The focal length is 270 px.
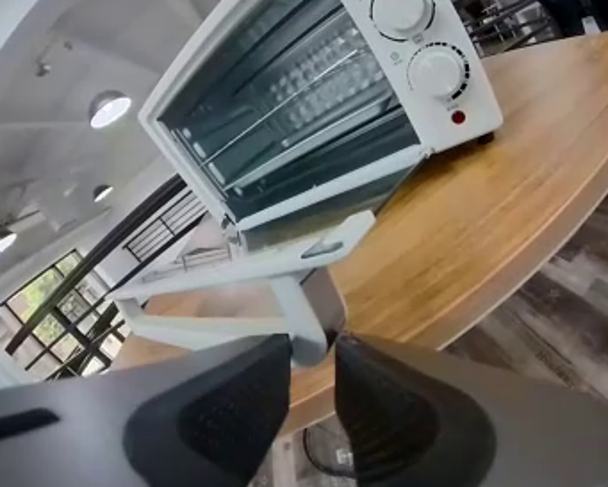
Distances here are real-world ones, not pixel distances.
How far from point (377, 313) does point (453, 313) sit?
0.151 ft

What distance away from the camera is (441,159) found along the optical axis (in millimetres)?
262

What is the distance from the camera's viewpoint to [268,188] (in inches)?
16.10

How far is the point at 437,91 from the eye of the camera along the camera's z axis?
0.593 feet

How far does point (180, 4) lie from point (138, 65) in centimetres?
122.1

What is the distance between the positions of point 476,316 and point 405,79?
19.1 cm

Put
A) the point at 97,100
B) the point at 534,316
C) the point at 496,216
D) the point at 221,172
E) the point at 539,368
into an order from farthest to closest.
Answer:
1. the point at 97,100
2. the point at 534,316
3. the point at 539,368
4. the point at 221,172
5. the point at 496,216

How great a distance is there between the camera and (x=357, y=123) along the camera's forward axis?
0.850ft

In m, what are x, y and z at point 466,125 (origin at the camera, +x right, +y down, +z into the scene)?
(0.143, -0.100, 0.200)

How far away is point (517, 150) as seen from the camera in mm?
187

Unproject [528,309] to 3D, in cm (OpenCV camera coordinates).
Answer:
(73.0, 23.9, 73.2)

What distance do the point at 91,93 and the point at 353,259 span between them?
5.034 metres

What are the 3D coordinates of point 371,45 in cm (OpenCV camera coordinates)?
(5.8, -16.6, 18.7)

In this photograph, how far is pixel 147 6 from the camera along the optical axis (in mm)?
2488

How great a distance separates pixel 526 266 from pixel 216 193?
0.393m

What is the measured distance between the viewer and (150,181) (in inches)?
220.05

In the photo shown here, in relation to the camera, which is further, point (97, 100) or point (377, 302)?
point (97, 100)

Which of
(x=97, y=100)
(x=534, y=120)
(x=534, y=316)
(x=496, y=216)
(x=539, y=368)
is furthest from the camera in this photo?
(x=97, y=100)

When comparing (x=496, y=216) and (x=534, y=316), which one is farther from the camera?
(x=534, y=316)

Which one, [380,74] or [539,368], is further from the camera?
[539,368]

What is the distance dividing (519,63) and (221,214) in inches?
23.12

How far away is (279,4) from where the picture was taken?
0.213 m

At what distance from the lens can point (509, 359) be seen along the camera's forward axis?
671 mm
